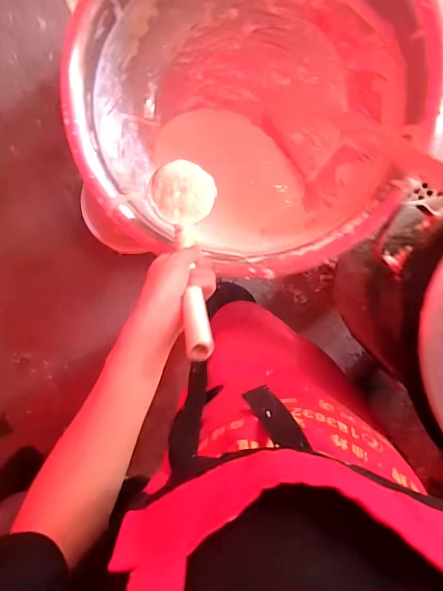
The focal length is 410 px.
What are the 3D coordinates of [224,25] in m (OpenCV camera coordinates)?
(0.004, -0.465, 0.647)

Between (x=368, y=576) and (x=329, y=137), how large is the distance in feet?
2.04

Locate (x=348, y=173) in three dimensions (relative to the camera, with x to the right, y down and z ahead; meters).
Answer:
(0.212, -0.211, 0.678)

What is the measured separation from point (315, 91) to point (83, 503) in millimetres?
650

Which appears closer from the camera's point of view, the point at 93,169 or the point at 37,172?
the point at 93,169

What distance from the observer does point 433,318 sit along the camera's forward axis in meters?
0.46

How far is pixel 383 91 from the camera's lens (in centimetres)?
62.1

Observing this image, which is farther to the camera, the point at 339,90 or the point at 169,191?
the point at 339,90

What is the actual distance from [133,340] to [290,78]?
20.69 inches

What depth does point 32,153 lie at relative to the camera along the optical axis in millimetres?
1242

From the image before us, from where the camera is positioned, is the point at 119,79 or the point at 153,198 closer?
the point at 153,198

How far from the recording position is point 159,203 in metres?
0.56

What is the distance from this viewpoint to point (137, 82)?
665 millimetres

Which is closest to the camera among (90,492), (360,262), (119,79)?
(90,492)

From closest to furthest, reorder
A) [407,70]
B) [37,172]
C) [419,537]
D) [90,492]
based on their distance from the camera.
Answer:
[419,537]
[90,492]
[407,70]
[37,172]

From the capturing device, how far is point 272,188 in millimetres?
697

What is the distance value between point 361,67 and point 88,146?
1.492 feet

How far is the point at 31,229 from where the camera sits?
131.9 cm

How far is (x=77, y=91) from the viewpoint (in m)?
0.57

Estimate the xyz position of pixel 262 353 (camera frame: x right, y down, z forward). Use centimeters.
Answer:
(6.0, 7.7, 63.1)

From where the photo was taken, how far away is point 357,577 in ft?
0.75

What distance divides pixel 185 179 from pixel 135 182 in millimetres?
146

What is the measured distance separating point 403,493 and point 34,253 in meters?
1.31
